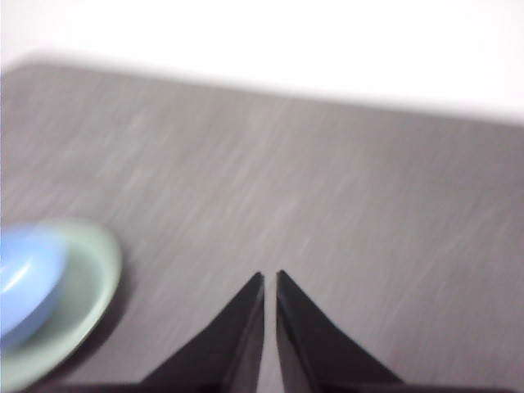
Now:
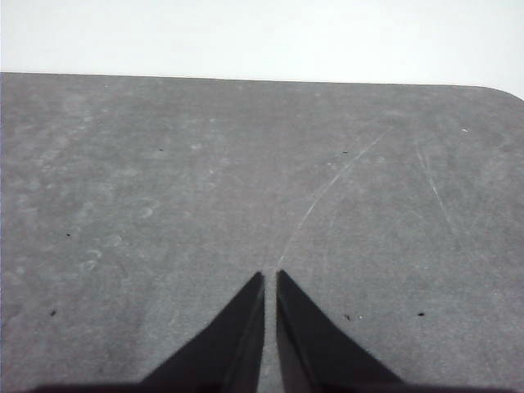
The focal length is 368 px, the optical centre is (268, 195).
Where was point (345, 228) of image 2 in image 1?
[451, 294]
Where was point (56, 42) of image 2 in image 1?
[239, 67]
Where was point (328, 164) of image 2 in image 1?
[451, 224]
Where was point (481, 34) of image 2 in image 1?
out of view
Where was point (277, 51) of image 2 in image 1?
[426, 88]
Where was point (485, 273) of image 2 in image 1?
out of view
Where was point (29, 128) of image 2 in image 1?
[221, 151]
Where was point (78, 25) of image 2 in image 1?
[258, 56]
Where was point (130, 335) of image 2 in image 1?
hidden
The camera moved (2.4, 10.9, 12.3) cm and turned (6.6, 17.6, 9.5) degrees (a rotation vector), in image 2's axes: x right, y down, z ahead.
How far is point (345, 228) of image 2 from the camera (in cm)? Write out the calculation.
Match in image 1: (451, 294)
Lens distortion: small
Corrected for the turn = (451, 294) rotated by (-6.6, -17.6, -9.5) degrees = (345, 308)
Disparity in y = 308 - 228 = 80 px
Pixels from centre = 308 - 195 = 113 px
Depth = (focal length × move down - pixels from centre × move ahead) / disparity = (368 × 10.9 - 113 × 12.3) / 80 = (4011.2 - 1389.9) / 80 = 2621.3 / 80 = 32.8 cm
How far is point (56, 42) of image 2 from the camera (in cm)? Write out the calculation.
Match in image 1: (239, 67)
Lens distortion: small
Corrected for the turn = (239, 67) rotated by (-6.6, -17.6, -9.5) degrees = (103, 121)
Disparity in y = 121 - 42 = 79 px
Pixels from centre = 121 - 195 = -74 px
Depth = (focal length × move down - pixels from centre × move ahead) / disparity = (368 × 10.9 - (-74) × 12.3) / 79 = (4011.2 - (-910.2)) / 79 = 4921.4 / 79 = 62.3 cm
